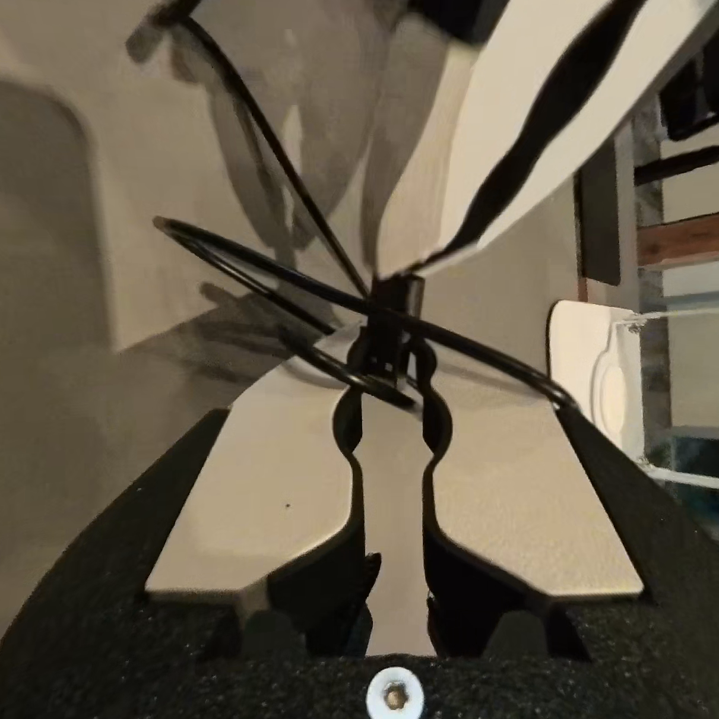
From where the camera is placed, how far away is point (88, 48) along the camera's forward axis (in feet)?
0.470

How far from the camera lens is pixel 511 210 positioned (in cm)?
10.9

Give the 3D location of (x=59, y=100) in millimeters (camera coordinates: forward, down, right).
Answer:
(138, -69, -80)

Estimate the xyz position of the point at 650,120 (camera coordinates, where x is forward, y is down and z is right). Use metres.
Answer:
(3.183, -1.638, 2.027)

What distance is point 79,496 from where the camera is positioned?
136 mm

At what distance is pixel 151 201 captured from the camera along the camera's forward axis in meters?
0.153

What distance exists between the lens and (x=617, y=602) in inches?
2.29

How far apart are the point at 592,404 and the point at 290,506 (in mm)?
376

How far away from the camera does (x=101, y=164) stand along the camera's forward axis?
144 mm

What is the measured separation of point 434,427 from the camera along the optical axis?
0.325 feet

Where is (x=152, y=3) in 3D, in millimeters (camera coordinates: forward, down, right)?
(156, -109, -62)

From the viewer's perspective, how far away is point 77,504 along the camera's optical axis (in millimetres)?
135

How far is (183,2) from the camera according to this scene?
15.9 cm
